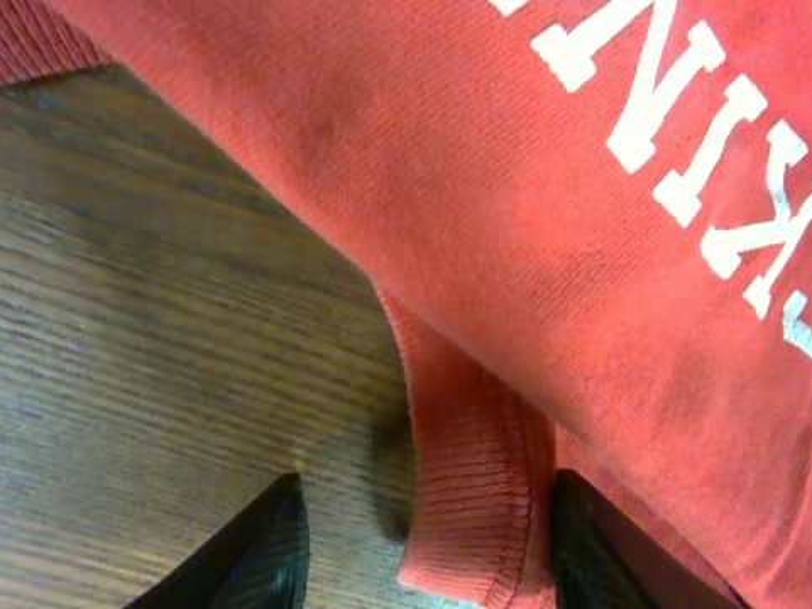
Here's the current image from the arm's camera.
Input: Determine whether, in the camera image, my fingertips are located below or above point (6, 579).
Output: above
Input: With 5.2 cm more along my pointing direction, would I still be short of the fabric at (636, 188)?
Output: nope
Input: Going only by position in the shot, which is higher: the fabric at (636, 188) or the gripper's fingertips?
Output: the fabric at (636, 188)
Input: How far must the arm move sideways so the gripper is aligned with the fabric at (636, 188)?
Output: right by 3.5 cm
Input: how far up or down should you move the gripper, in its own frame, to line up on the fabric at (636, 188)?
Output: up by 4.9 cm
